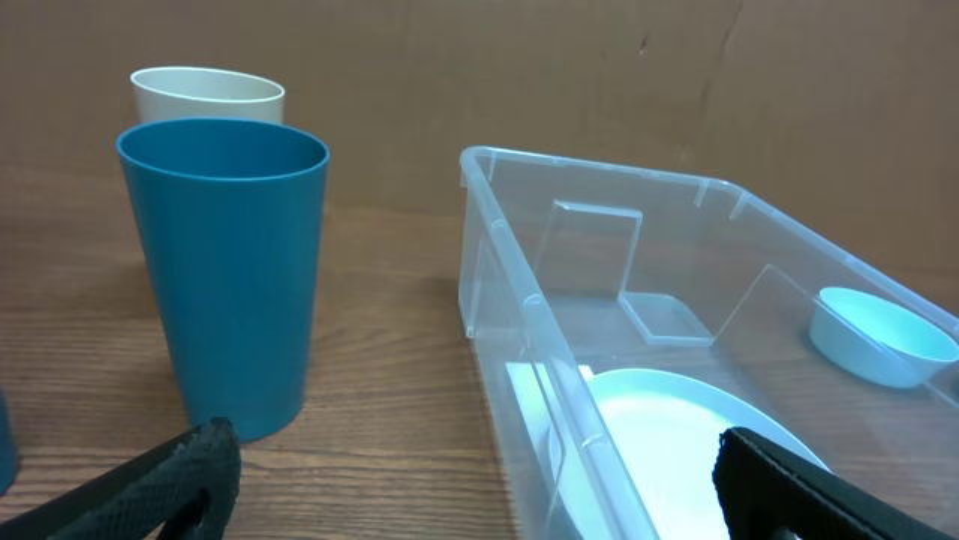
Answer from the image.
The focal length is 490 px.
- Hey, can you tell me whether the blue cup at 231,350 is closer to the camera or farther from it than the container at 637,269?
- Closer
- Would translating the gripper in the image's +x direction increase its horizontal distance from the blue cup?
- Yes
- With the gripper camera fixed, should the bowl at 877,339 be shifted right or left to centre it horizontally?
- Left
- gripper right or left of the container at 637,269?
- Left
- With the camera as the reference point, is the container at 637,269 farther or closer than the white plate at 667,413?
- Farther
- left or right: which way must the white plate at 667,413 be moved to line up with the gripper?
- Left
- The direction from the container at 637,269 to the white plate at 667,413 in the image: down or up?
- Down
